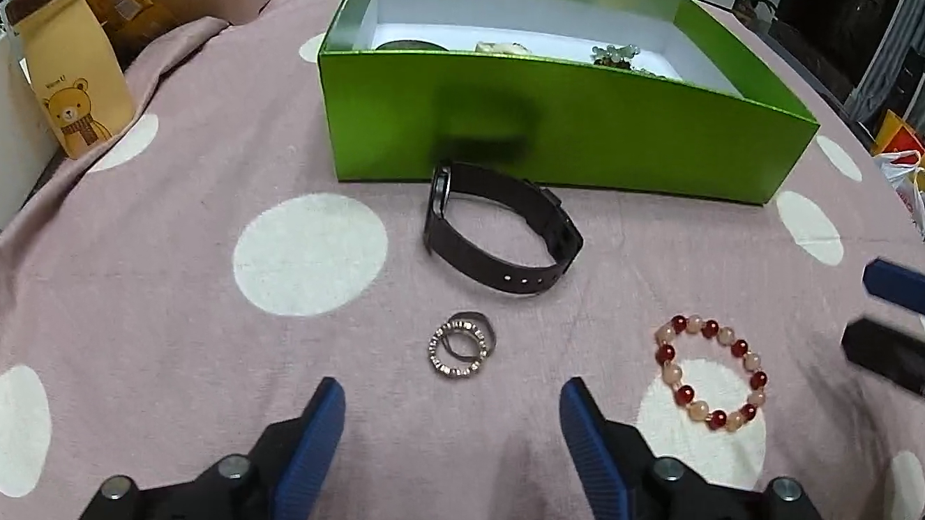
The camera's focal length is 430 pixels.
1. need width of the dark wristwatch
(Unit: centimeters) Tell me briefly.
Maybe 6.6 cm.
